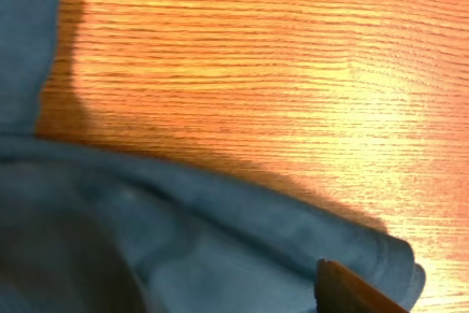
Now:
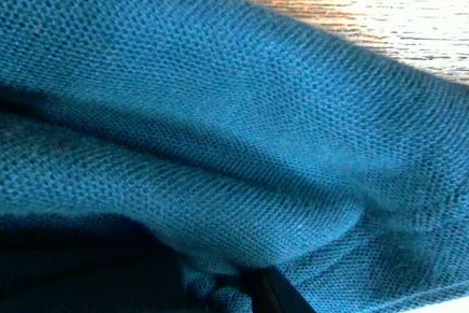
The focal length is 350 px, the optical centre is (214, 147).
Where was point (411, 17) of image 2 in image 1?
[342, 195]
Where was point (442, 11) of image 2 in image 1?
[355, 193]
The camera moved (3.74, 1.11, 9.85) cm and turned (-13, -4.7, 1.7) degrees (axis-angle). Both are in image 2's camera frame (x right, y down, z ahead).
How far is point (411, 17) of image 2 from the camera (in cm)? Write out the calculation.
Match in image 1: (342, 195)
Lens distortion: small
With the camera's turn undone = (342, 195) rotated by (13, 4.7, -1.7) degrees = (375, 111)
Parallax in y = 111 - 17 = 94 px
Pixels from centre = 111 - 147 = -36 px
Depth = (focal length * move down - pixels from centre * move ahead) / parallax = (350 * 1.11 - (-36) * 9.85) / 94 = (388.5 - (-354.6)) / 94 = 743.1 / 94 = 7.9 cm
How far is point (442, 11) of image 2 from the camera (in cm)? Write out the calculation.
Match in image 1: (355, 193)
Lens distortion: small
With the camera's turn undone = (355, 193) rotated by (13, 4.7, -1.7) degrees = (389, 109)
Parallax in y = 109 - 11 = 98 px
Pixels from centre = 109 - 147 = -38 px
Depth = (focal length * move down - pixels from centre * move ahead) / parallax = (350 * 1.11 - (-38) * 9.85) / 98 = (388.5 - (-374.3)) / 98 = 762.8 / 98 = 7.8 cm
